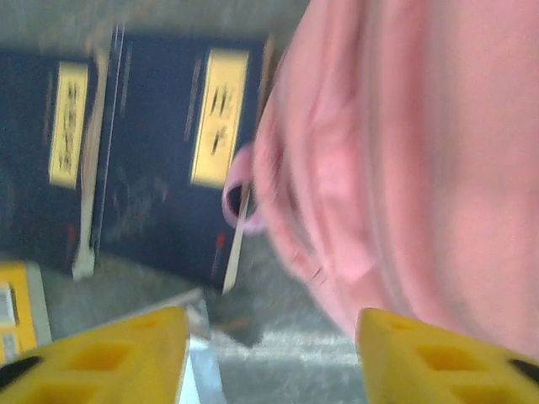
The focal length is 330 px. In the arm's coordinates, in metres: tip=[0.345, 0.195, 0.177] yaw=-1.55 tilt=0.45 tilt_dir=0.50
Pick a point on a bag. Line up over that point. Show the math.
Bag: at (390, 163)
Where the gripper would land: (310, 251)
Offset right in the picture ≈ 0.039 m
Offset up in the picture ≈ 0.048 m
Picture right, in the arm's axes = (cos(yaw), sin(yaw)) = (cos(-1.55), sin(-1.55)) = (0.021, -1.000)
Picture up, in the arm's axes = (-sin(yaw), cos(yaw)) = (1.000, 0.021)
Move = offset right · picture right + offset up · picture up = 0.039 · (0.021, -1.000) + 0.048 · (1.000, 0.021) = (0.049, -0.038) m
Target = tip + move = (0.345, 0.195) + (0.049, -0.038) = (0.394, 0.157) m
Length of the move = √(0.049² + (-0.038)²) = 0.062 m
Lined up before moving (within 0.02 m)? 0.062 ≥ 0.02, so no
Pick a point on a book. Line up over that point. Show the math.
Book: at (184, 97)
Where the gripper would land: (310, 251)
Offset right in the picture ≈ -0.102 m
Offset up in the picture ≈ 0.103 m
Picture right, in the arm's axes = (cos(yaw), sin(yaw)) = (cos(-1.55), sin(-1.55)) = (0.021, -1.000)
Picture up, in the arm's axes = (-sin(yaw), cos(yaw)) = (1.000, 0.021)
Move = offset right · picture right + offset up · picture up = -0.102 · (0.021, -1.000) + 0.103 · (1.000, 0.021) = (0.101, 0.104) m
Target = tip + move = (0.345, 0.195) + (0.101, 0.104) = (0.446, 0.299) m
Length of the move = √(0.101² + 0.104²) = 0.145 m
Lined up before moving (within 0.02 m)? 0.145 ≥ 0.02, so no
